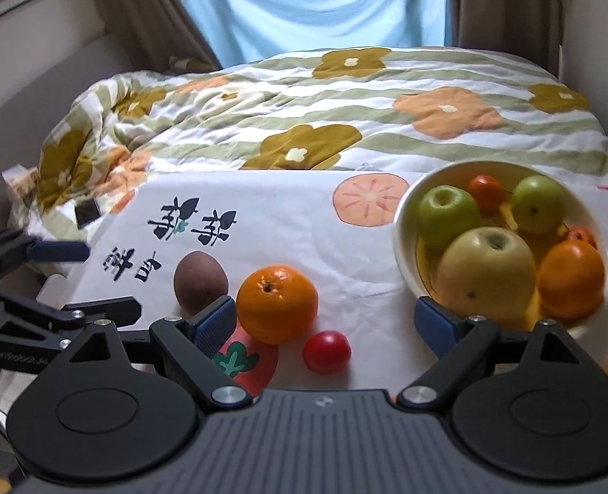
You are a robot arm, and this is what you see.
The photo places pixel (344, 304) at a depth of 25.6 centimeters.
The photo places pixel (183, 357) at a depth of 7.3 centimeters.
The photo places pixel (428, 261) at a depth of 25.2 centimeters.
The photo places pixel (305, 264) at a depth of 29.0 centimeters.
